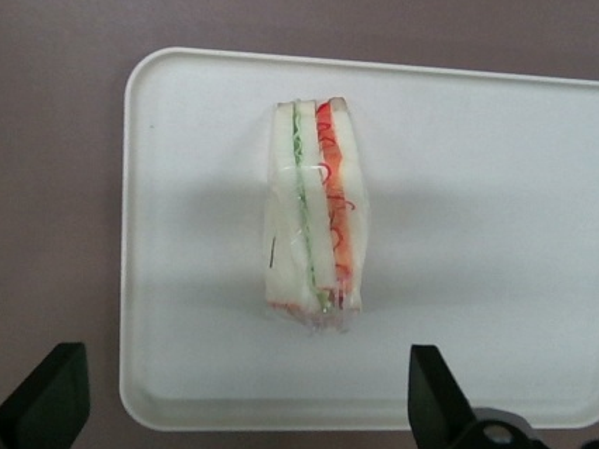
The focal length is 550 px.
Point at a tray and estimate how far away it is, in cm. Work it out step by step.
Location: (512, 182)
Edges: (387, 428), (396, 65)
Size in the image = sqrt((396 - 387)**2 + (428 - 65)**2) = 363 px
True size ~ 26.9 cm
Distance from the camera = focal length * true size / size in the image = 550 * 26.9 / 363 = 40.8 cm
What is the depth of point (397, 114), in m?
0.376
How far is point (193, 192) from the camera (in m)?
0.369
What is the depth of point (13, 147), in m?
0.353
